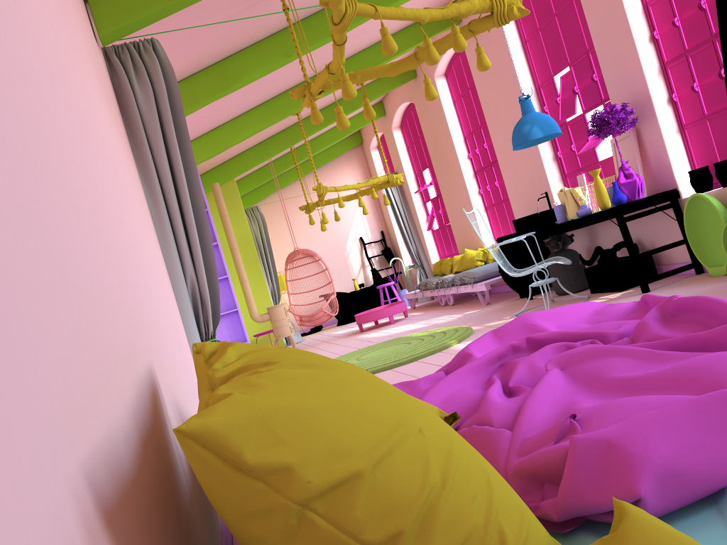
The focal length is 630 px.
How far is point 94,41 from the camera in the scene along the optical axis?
139 inches

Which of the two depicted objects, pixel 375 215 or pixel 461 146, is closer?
pixel 461 146

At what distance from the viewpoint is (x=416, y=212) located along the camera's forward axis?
12572 millimetres

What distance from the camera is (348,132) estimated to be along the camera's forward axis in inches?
488

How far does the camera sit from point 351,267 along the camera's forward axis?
14.5m

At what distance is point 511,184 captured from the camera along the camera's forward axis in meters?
8.66

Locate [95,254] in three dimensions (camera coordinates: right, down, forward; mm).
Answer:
(-589, -56, 1383)

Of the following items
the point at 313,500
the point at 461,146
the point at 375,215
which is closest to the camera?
the point at 313,500

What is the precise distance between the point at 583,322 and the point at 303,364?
79.8 inches

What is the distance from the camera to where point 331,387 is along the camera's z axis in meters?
1.05

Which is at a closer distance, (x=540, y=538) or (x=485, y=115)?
(x=540, y=538)

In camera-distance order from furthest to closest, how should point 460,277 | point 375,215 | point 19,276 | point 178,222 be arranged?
point 375,215, point 460,277, point 178,222, point 19,276

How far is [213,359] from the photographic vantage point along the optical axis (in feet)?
4.98

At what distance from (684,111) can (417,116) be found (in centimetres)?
645

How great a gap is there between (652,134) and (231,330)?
572 centimetres

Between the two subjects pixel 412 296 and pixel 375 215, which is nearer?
pixel 412 296

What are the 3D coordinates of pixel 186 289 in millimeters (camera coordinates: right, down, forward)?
(-1104, 63, 3925)

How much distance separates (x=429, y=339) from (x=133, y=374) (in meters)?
5.17

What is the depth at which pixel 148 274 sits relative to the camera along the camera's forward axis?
8.21 feet

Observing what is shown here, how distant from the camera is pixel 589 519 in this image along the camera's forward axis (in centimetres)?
131

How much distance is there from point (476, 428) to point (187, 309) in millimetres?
2580

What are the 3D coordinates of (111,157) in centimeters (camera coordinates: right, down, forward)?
(-98, -47, 244)

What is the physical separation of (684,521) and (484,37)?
7937 mm
